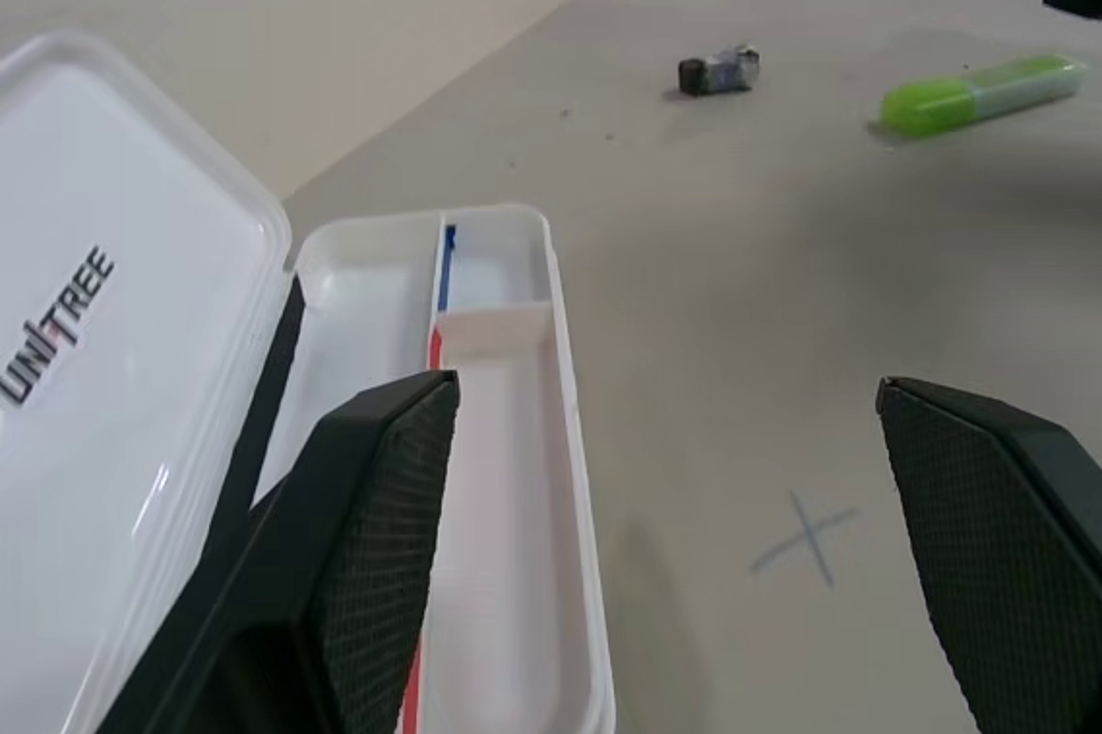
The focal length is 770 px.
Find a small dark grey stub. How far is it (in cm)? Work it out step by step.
Location: (719, 72)
Edges: (679, 76), (757, 66)
Apparent size = sqrt((757 - 679)**2 + (76 - 66)**2) = 79 px
Actual size ~ 3.9 cm
Distance from the camera = focal length * actual size / apparent size = 770 * 3.9 / 79 = 38.0 cm
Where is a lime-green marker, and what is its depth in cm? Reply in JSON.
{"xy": [980, 91], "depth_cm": 35.0}
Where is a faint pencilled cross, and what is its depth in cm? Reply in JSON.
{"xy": [810, 539], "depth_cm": 18.2}
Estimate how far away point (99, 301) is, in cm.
16.7
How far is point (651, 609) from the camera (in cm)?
17.0
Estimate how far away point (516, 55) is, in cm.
42.9
